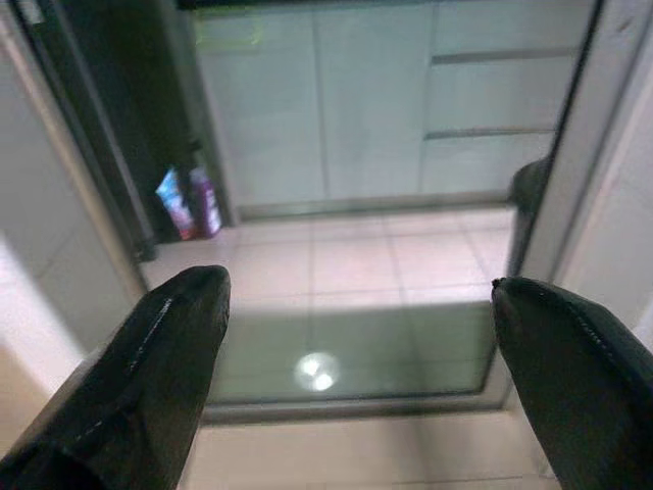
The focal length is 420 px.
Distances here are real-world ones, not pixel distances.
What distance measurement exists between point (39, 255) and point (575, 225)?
0.682 m

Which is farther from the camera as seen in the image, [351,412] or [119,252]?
[351,412]

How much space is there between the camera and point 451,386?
0.880 meters

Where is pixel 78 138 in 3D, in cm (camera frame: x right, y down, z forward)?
(-31.6, -13.7, 52.3)

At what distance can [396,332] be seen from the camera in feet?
3.308

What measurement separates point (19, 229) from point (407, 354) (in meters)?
0.771

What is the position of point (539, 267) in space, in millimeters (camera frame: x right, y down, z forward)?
(321, 32, 635)

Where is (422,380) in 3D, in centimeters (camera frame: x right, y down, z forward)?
(20.4, 29.0, 90.8)

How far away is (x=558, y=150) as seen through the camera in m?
0.522

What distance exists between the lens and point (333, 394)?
0.892 m

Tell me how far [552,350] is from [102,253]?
625mm

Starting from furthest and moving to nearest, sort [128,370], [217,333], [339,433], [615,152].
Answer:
1. [339,433]
2. [615,152]
3. [217,333]
4. [128,370]

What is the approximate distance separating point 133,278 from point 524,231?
1.978ft

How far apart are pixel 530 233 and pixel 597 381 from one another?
23.42 inches

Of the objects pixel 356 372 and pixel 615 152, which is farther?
pixel 356 372

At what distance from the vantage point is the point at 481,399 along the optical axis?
0.860m

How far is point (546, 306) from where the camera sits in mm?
80

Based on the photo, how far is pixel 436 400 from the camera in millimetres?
867

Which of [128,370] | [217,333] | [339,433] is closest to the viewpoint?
[128,370]

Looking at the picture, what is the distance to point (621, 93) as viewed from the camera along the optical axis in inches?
18.51

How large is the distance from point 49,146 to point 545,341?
0.573 m

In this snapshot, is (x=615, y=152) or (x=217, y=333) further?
(x=615, y=152)

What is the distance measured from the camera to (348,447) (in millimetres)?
829
